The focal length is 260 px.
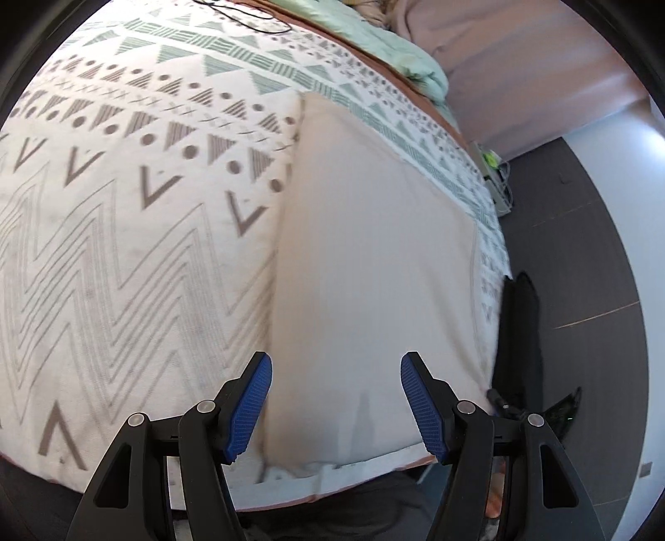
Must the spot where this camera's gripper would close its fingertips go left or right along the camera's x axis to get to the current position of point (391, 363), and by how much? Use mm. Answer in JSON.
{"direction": "right", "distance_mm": 53}

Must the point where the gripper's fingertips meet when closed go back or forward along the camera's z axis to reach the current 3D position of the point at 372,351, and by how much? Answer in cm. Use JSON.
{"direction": "forward", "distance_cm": 8.1}

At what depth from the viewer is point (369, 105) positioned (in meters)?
0.432

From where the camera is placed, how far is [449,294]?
1.063ft

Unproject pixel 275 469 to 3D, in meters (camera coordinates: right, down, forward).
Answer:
(-0.044, 0.134, 0.154)

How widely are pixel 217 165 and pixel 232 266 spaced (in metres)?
0.088

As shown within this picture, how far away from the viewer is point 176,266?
0.147 meters

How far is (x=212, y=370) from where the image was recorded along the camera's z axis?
0.149 m

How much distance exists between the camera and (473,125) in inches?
49.12

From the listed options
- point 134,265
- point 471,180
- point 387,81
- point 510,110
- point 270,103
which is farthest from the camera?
point 510,110

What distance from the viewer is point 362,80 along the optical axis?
46.4cm

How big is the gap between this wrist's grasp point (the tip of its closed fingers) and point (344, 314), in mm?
73

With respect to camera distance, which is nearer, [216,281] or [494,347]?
[216,281]

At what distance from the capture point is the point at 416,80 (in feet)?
2.380

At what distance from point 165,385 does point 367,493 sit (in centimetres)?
20.7

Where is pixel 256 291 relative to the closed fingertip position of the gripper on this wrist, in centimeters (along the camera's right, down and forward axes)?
(-5.7, -3.3, 5.3)

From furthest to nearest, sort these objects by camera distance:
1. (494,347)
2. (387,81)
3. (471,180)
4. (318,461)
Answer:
(471,180), (387,81), (494,347), (318,461)

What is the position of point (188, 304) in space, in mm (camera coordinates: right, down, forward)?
(-95, 10, 148)

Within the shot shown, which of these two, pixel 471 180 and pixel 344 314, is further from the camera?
pixel 471 180

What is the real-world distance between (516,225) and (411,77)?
4.129 feet

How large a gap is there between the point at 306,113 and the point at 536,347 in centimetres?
59.5

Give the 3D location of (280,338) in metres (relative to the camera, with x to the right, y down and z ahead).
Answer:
(-0.036, 0.033, 0.168)

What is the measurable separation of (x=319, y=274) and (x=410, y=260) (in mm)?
132

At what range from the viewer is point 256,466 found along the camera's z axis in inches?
5.77

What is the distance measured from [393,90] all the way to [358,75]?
5.72 inches

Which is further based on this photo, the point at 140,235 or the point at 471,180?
the point at 471,180

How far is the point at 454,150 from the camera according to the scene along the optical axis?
0.693m
